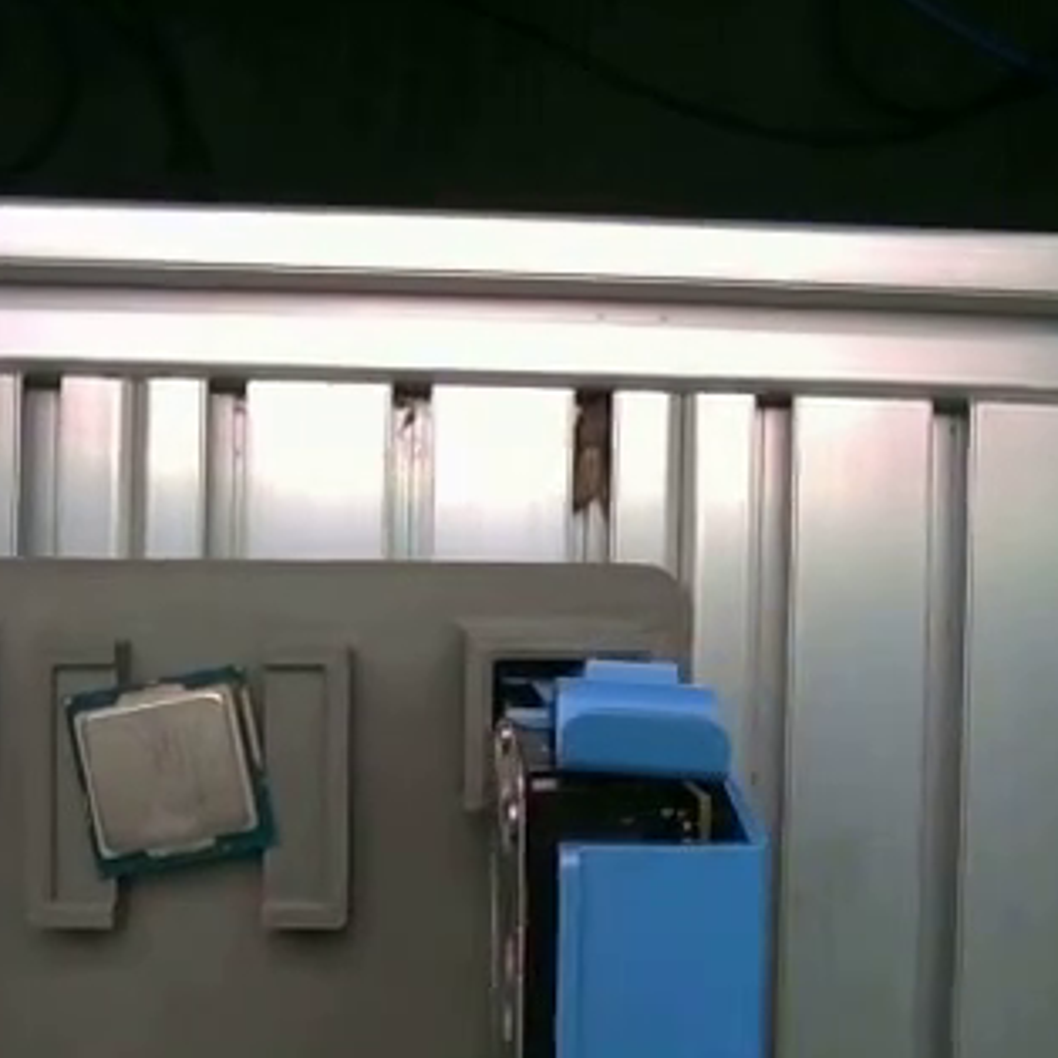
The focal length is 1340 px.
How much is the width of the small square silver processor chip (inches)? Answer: 1.4
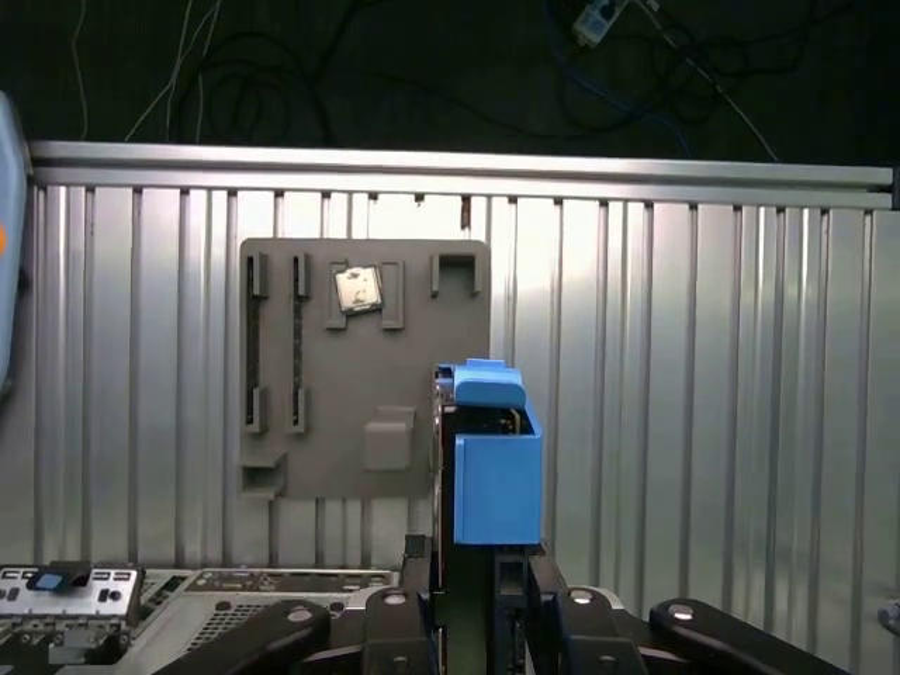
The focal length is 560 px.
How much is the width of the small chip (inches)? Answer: 1.4
